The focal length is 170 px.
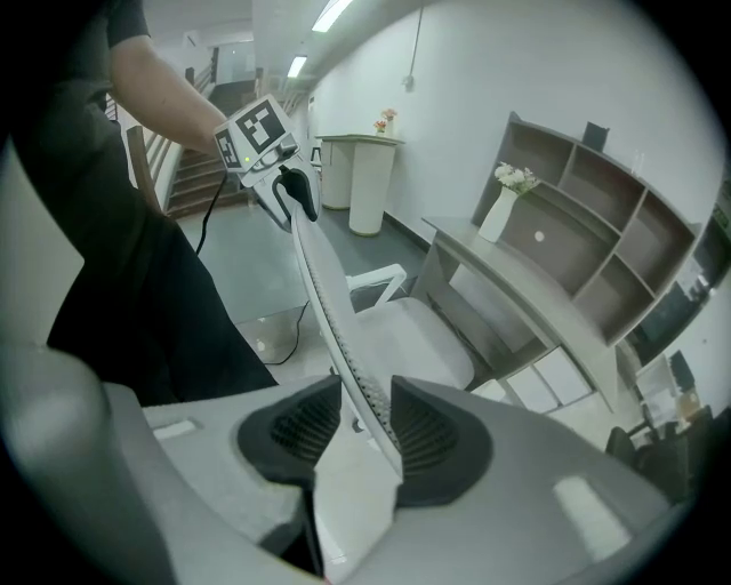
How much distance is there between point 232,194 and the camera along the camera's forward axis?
170.8 centimetres

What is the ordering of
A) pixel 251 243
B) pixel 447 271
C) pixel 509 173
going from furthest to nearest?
1. pixel 251 243
2. pixel 447 271
3. pixel 509 173

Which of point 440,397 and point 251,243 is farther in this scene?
point 251,243

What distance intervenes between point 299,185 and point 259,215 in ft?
5.825

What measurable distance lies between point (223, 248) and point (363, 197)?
1.193 meters

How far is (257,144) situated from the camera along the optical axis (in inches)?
6.35

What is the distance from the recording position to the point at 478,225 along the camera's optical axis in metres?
0.783

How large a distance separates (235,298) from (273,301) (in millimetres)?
230

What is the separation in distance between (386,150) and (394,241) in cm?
71.2

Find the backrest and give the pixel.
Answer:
(326, 310)

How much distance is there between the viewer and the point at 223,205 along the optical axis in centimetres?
173.0

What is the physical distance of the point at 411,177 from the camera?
1.256 metres

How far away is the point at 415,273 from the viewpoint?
1.148 metres

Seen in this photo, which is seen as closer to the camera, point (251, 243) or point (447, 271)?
point (447, 271)

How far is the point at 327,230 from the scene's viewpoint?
144.9 centimetres

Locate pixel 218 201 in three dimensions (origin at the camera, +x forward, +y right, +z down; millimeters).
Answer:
(1669, -1899, -1158)

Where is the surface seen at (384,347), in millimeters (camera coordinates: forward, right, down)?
(633, 71, 216)

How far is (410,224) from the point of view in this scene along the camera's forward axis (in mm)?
1441
